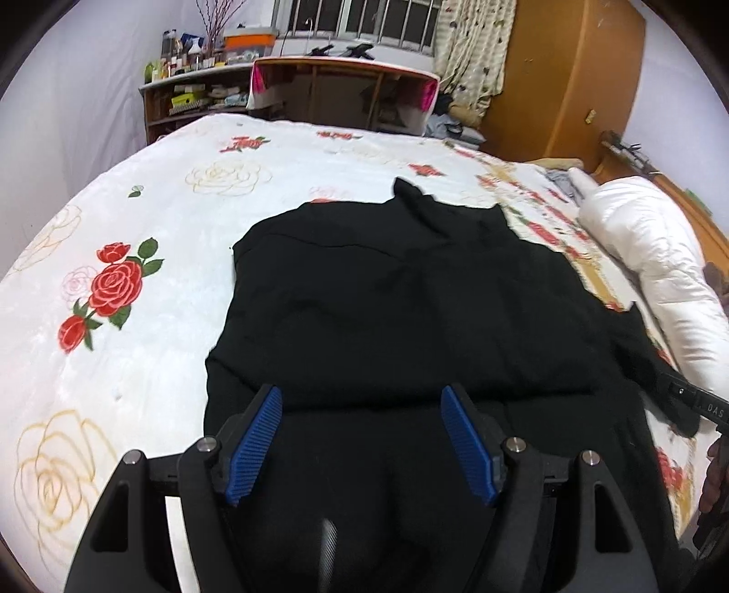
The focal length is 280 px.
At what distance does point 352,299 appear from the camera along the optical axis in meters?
0.231

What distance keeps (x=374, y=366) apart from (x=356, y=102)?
176.8 cm

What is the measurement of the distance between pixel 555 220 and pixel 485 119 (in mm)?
1338

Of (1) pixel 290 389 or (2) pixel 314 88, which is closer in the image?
(1) pixel 290 389

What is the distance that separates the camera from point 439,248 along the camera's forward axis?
0.334 meters

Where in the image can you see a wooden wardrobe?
(570, 78)

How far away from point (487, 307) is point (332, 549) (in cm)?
24.3

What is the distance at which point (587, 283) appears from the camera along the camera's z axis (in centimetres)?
46.8

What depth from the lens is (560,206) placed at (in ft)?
2.662

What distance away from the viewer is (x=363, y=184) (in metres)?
0.525

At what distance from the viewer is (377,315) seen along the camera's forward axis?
0.740 feet

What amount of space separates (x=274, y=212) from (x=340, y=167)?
25.9cm

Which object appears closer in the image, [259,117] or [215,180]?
[215,180]

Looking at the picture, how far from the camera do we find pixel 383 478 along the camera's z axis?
0.163 metres

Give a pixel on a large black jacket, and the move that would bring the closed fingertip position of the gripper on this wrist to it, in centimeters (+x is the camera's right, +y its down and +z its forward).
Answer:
(410,297), offset (4.4, -5.0, 11.3)

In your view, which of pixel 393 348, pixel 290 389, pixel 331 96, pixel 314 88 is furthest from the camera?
pixel 331 96

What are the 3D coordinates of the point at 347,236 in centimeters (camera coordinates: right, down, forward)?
(-1.3, -8.0, 28.0)

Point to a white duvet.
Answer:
(661, 265)

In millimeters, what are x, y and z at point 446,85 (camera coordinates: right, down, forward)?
(555, -1473, 1292)

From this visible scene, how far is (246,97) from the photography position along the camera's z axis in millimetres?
1082
